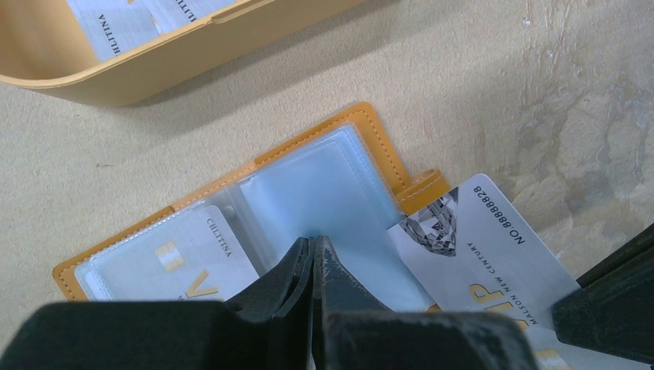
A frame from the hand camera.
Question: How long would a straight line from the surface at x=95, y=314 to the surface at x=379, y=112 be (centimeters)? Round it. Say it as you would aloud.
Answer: Fourteen centimetres.

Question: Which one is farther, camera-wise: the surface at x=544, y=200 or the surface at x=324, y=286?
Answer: The surface at x=544, y=200.

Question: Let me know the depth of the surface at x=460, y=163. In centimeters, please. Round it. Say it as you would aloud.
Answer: Sixteen centimetres.

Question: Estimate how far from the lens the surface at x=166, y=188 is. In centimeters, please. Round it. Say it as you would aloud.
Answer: Fifteen centimetres.

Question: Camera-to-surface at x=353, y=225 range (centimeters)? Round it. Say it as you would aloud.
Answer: Fifteen centimetres.

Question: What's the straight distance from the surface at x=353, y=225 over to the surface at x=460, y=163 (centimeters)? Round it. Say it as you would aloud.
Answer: Six centimetres.

